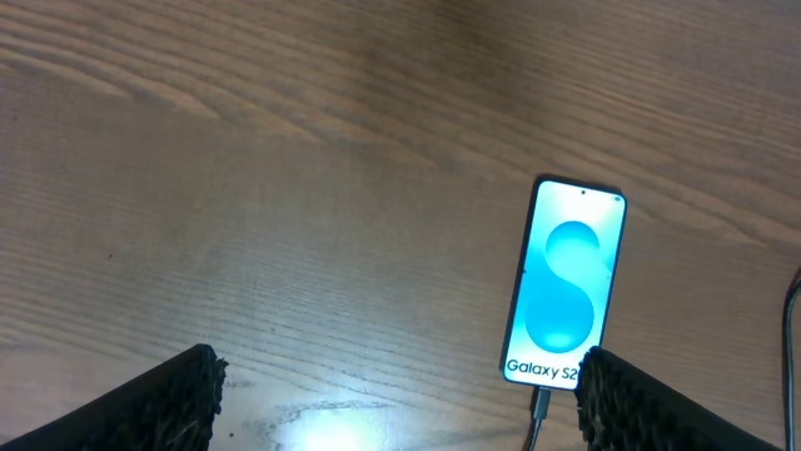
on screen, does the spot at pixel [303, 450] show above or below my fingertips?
The spot at pixel [303, 450] appears below the fingertips in the photo.
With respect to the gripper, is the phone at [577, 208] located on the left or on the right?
Right, as far as I can tell.
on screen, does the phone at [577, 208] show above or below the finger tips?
The phone at [577, 208] appears above the finger tips in the photo.
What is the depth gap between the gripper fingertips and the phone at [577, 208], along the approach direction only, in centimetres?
About 21.3 centimetres.
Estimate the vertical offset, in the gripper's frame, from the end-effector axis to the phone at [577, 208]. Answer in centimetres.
It's 5.1 centimetres down.
